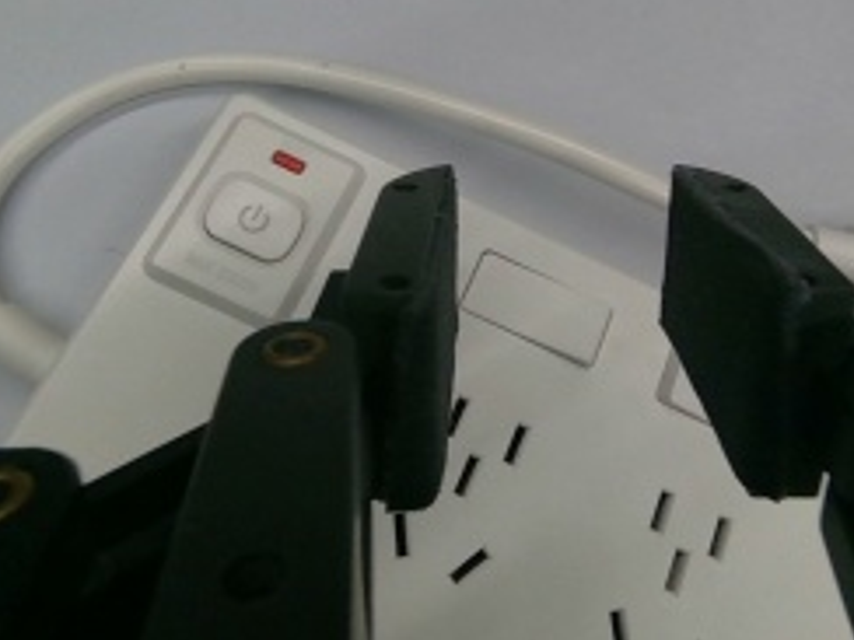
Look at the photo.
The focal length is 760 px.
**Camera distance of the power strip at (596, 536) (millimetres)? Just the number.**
144

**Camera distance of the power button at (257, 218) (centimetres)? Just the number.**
14.8

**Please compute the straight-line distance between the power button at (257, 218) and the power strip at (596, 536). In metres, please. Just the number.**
0.089

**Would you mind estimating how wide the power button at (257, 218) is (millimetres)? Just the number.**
17

